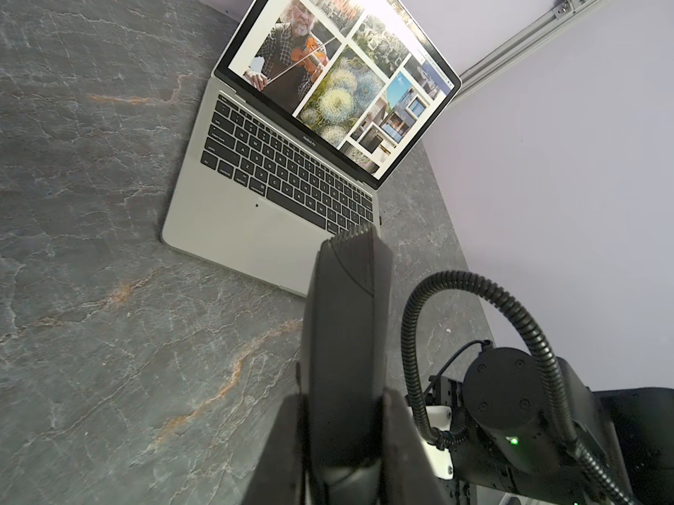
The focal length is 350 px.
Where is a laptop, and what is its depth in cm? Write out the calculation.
Pixel: (330, 87)
Edge pixels: (217, 63), (405, 155)
Size in the image = √((405 − 217)² + (155 − 63)²) = 209 px
Physical size ≈ 30.2 cm
Depth = focal length × physical size ÷ size in the image = 350 × 30.2 ÷ 209 = 50.6 cm
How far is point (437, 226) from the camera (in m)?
0.74
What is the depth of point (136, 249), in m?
0.29
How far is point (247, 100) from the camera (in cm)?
44.5
